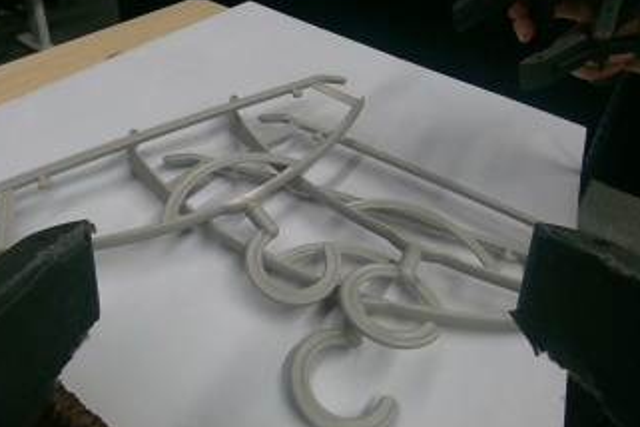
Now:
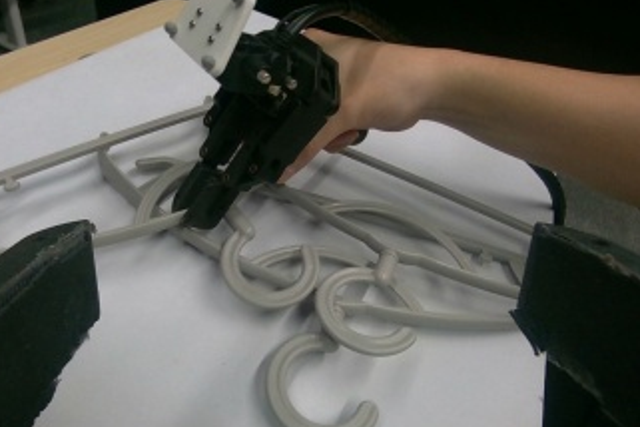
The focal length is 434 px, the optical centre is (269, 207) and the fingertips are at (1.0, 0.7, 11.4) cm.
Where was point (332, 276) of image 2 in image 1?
[356, 271]
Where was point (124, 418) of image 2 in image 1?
[154, 402]
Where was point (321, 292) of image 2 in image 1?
[345, 287]
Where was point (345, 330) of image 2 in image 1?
[370, 323]
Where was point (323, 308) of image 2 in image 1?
[348, 302]
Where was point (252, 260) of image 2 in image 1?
[277, 256]
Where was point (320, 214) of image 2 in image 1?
[343, 211]
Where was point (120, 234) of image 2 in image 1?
[147, 232]
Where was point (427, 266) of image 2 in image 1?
[450, 264]
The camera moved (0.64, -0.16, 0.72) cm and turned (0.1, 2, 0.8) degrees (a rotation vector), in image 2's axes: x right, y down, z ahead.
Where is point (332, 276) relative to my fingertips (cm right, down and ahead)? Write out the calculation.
In image 1: (356, 271)
Lens distortion: small
Without the rotation = (356, 271) rotated by (-0.1, -2, -0.8) degrees = (341, 270)
Parallax in x = 341 - 332 = 9 px, too small to triangulate
Estimated depth ≈ 29.2 cm
Right of the camera = (x - centre x) × depth / focal length = (332 - 269) × 29.2 / 434 = 4.2 cm
Down from the camera = (y - centre y) × depth / focal length = (276 - 207) × 29.2 / 434 = 4.6 cm
From the fingertips = (right, down, depth) - fingertips = (4.2, 4.6, 29.2) - (1.0, 0.7, 11.4) = (3.2, 3.9, 17.8) cm
Between the fingers? no
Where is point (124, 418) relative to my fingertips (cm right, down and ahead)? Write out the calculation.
In image 1: (154, 402)
Lens distortion: small
Without the rotation = (154, 402) rotated by (-0.1, -2, -0.8) degrees = (140, 407)
Parallax in x = 140 - 124 = 16 px
Pixels from centre = 140 - 269 = -129 px
Depth = (focal length × move right - pixels from centre × move ahead) / parallax = (434 × 0.64 - (-129) × 0.72) / 16 = (277.76 - (-92.88)) / 16 = 370.64 / 16 = 23.2 cm
Right of the camera = (x - centre x) × depth / focal length = (124 - 269) × 23.2 / 434 = -7.8 cm
Down from the camera = (y - centre y) × depth / focal length = (418 - 207) × 23.2 / 434 = 11.3 cm
From the fingertips = (right, down, depth) - fingertips = (-7.8, 11.3, 23.2) - (1.0, 0.7, 11.4) = (-8.8, 10.6, 11.8) cm
Between the fingers? no
